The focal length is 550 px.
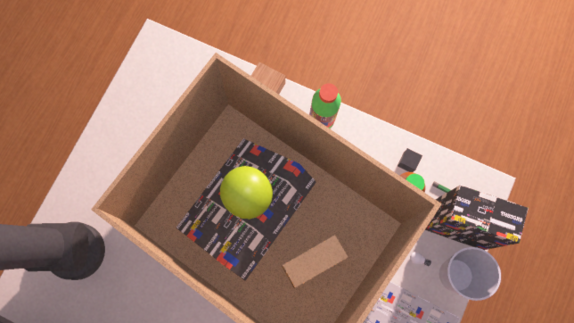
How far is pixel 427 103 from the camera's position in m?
1.71

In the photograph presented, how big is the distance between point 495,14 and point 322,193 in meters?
1.09

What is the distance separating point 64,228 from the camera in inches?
33.91

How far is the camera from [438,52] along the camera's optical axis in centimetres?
174.3

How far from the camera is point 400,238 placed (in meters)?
0.89

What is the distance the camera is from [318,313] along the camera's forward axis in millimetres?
970

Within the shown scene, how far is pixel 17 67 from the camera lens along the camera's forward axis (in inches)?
67.24

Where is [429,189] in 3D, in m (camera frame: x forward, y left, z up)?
(1.026, -0.256, -0.051)

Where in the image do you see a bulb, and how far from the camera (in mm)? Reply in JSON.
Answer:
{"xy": [419, 259], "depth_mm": 977}

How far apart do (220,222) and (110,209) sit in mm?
178

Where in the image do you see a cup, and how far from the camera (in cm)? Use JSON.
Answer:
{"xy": [471, 274], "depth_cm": 99.0}

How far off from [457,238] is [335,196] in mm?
219

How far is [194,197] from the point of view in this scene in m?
1.01

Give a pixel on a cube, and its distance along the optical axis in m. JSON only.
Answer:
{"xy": [409, 161], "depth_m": 1.007}

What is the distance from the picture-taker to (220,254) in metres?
0.86

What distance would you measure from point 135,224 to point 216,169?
0.582 ft

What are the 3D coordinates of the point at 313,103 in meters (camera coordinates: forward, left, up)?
(0.952, -0.044, 0.100)
